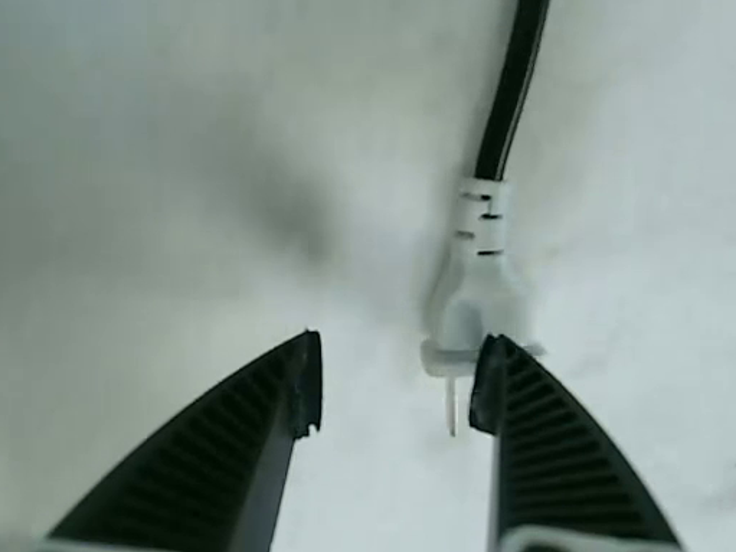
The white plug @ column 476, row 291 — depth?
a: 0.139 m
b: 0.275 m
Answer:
a
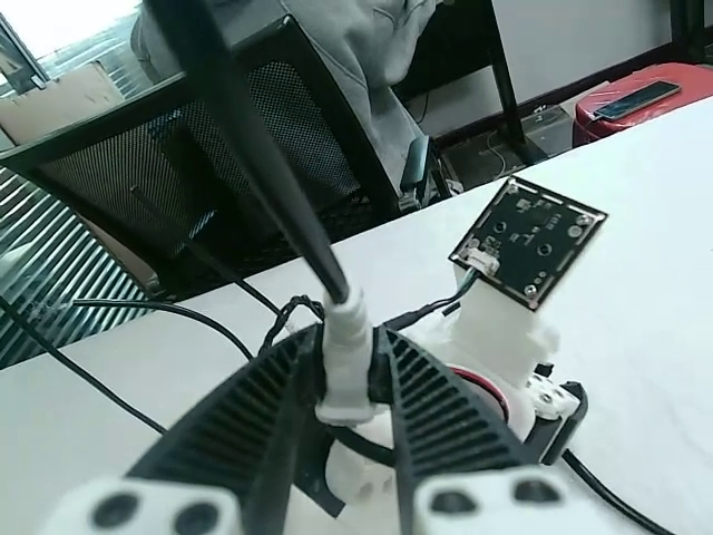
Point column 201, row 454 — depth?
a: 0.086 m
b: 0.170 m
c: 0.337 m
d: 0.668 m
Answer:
a
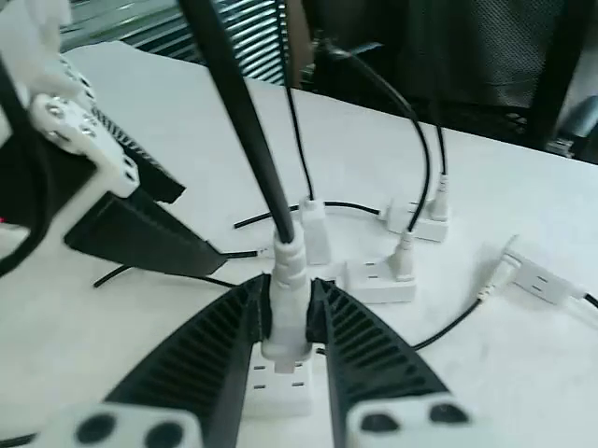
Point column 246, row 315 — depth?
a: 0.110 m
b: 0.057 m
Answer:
a
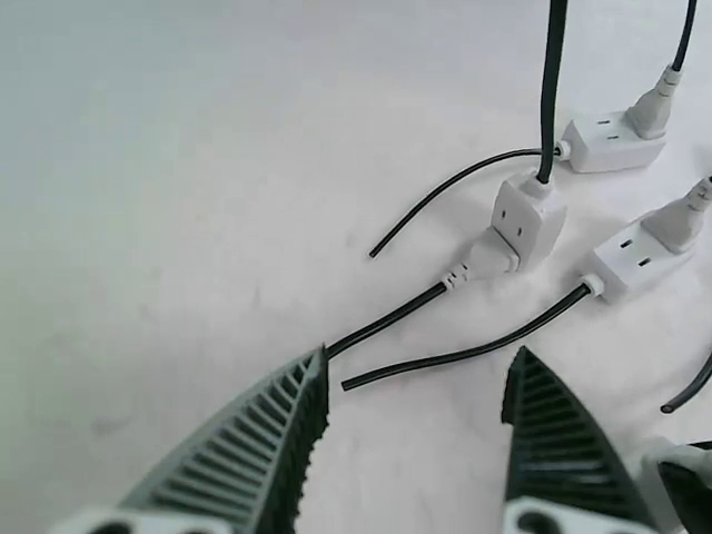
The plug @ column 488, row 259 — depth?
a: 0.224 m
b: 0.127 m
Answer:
a
